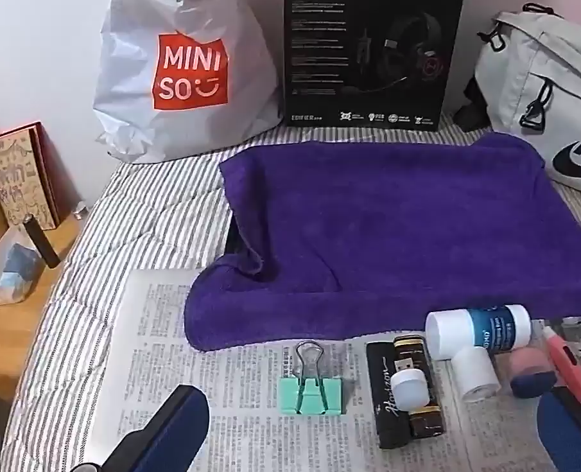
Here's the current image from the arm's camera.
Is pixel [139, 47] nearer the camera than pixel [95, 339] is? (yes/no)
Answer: no
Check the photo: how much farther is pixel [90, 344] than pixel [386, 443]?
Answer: around 8.7 cm
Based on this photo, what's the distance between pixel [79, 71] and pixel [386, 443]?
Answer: around 70.4 cm
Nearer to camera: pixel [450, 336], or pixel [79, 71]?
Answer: pixel [450, 336]
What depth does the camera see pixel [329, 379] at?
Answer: around 24.8 cm
